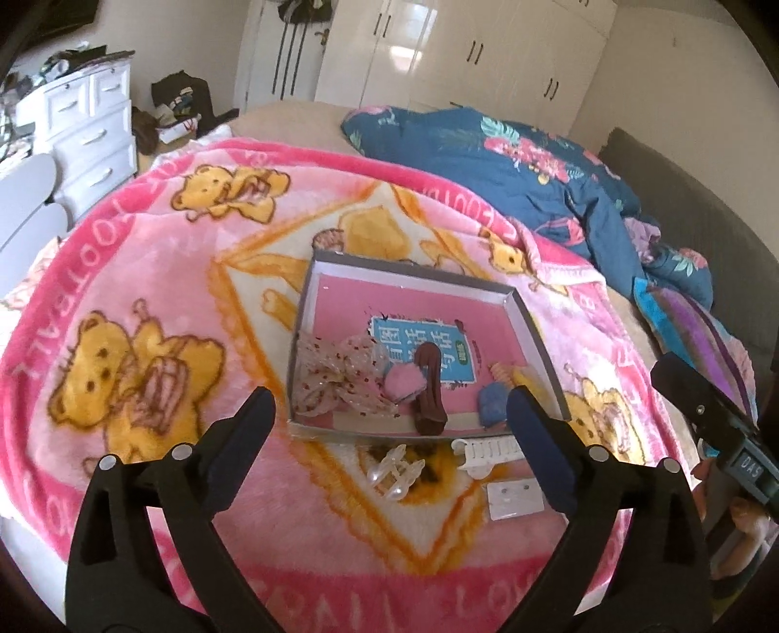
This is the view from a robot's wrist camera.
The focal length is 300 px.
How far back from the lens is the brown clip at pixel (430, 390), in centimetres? 30.5 centimetres.
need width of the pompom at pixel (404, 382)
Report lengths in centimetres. 4.2 centimetres.
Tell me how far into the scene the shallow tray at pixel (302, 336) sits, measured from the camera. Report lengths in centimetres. 26.6 centimetres.
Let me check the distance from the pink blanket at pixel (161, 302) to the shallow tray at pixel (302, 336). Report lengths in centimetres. 19.2 centimetres.
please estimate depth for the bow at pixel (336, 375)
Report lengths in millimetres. 263 millimetres.
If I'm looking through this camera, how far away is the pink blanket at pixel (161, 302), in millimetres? 278 millimetres.
